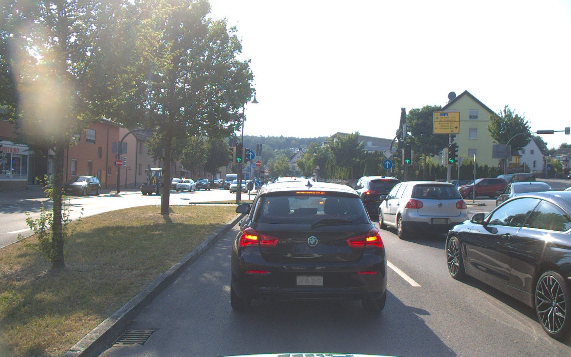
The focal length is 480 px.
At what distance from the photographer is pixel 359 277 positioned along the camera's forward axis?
4.81m

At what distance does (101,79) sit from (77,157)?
42395 millimetres

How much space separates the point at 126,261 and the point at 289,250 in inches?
154

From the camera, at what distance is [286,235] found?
4829 millimetres

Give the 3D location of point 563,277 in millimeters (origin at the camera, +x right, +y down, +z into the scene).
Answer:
(2661, 949, 4680)

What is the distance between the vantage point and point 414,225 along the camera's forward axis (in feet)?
39.6

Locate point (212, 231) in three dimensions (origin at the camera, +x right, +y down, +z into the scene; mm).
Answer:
(-2012, 1385, 12484)

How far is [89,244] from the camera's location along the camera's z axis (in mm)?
9723

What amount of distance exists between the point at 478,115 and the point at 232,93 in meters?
59.9

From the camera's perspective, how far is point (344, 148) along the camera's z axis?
210ft

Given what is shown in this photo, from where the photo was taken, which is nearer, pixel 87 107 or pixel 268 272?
pixel 268 272

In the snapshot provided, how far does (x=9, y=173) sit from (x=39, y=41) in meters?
34.0

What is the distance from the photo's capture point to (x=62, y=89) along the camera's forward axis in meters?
6.02

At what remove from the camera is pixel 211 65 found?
56.5 feet

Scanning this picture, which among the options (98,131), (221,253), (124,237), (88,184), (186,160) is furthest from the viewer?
(186,160)

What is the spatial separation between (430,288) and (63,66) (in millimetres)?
5635

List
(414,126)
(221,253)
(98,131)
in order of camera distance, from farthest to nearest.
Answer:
(414,126)
(98,131)
(221,253)

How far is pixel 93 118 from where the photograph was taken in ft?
24.5

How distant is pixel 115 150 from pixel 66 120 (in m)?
40.6

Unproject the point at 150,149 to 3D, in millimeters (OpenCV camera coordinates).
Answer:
(-17822, -3183, 61072)

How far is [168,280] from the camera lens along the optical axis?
259 inches

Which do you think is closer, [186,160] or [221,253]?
[221,253]

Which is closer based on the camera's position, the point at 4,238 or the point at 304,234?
the point at 304,234
